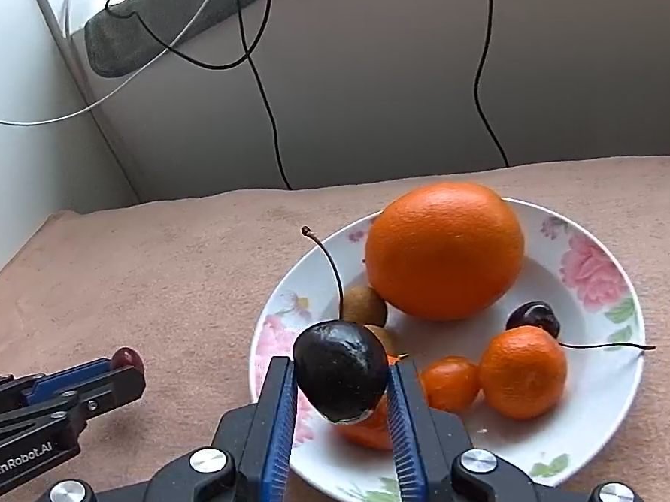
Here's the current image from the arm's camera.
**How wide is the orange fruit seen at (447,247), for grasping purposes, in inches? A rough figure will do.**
3in, roughly.

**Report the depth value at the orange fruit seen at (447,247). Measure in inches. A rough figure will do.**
Looks like 8in.

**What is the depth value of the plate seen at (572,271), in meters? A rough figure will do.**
Maybe 0.21m.

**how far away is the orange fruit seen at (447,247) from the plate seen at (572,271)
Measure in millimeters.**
71mm

